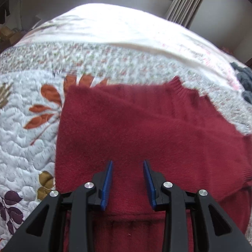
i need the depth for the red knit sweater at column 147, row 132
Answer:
16.0 centimetres
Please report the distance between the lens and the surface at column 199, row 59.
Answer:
43.4 centimetres
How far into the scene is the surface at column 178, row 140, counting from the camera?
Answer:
16.3 centimetres
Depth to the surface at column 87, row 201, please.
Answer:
5.9 centimetres
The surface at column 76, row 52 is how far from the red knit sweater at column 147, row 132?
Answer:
26.6 centimetres
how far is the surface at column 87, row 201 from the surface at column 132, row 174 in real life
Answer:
7.9 centimetres
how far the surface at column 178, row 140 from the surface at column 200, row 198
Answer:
11.5 centimetres
